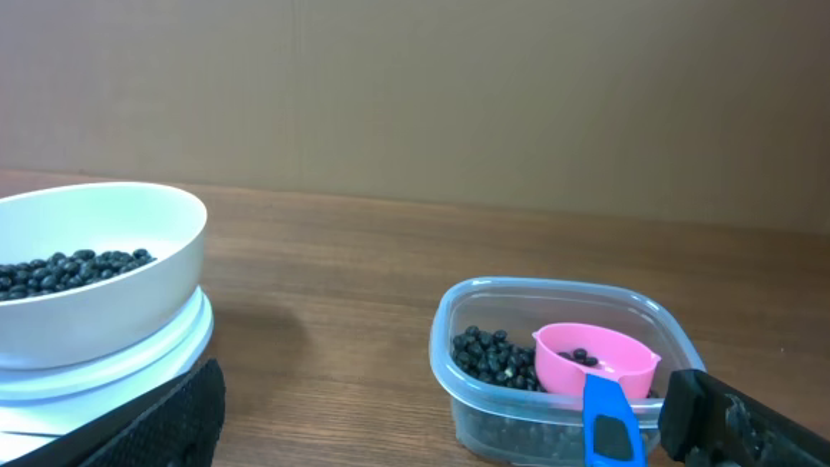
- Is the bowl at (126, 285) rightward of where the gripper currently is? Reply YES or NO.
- NO
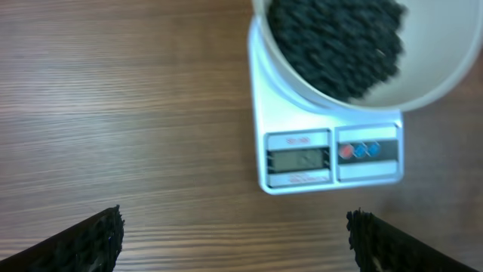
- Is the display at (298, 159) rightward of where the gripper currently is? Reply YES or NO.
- YES
